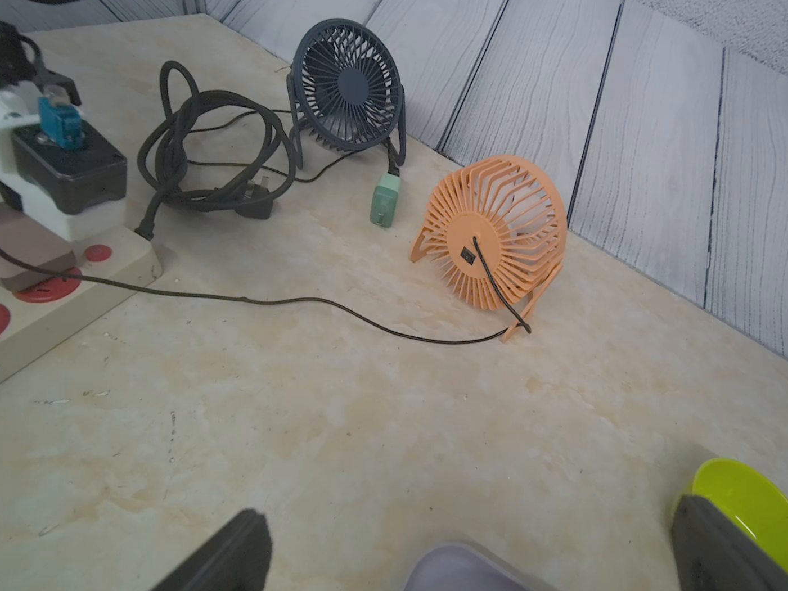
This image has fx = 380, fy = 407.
Query: Euclidean distance, fingertips → the orange desk fan seen at [495, 210]? Roughly is fine. Say it as you would aloud.
Result: twenty-eight centimetres
Query: Euclidean distance, fingertips → the green plug seen at [383, 204]? Roughly is fine. Say it as you would aloud.
Result: thirty-six centimetres
